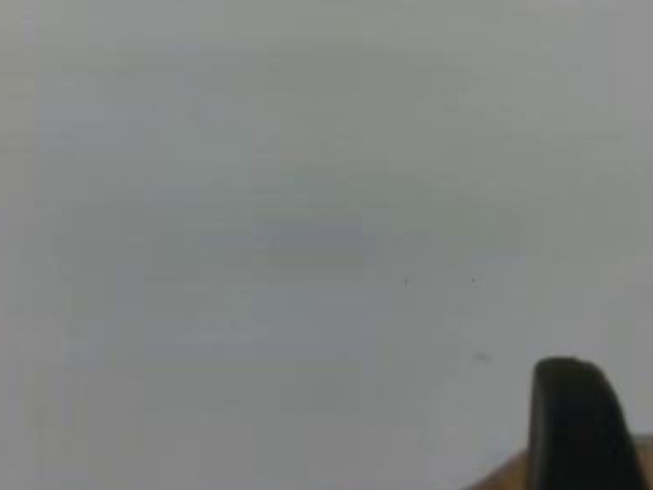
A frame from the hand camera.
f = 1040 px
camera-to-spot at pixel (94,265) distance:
49.0 cm.
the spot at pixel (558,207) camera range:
50.7 cm.
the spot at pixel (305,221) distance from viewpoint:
50.1 cm.
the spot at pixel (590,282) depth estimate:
49.2 cm.
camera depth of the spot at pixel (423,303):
48.7 cm.
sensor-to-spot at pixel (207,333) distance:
47.9 cm.
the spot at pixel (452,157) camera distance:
51.6 cm.
